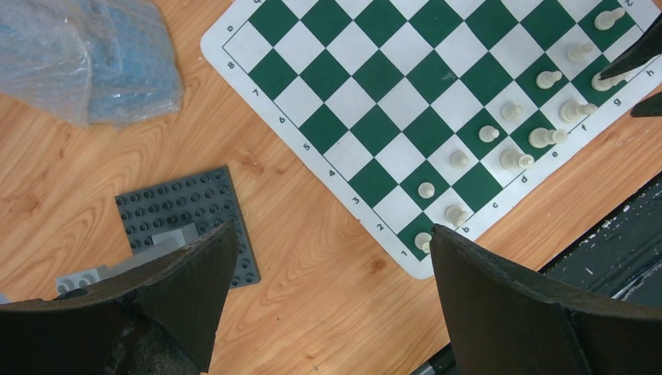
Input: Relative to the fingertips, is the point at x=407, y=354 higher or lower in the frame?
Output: lower
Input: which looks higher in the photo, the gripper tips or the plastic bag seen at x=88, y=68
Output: the plastic bag seen at x=88, y=68
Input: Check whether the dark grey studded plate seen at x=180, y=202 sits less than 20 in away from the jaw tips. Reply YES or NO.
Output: YES
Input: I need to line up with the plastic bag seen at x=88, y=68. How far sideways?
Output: left 7.3 in
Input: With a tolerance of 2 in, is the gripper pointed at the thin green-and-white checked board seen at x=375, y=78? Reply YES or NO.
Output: NO
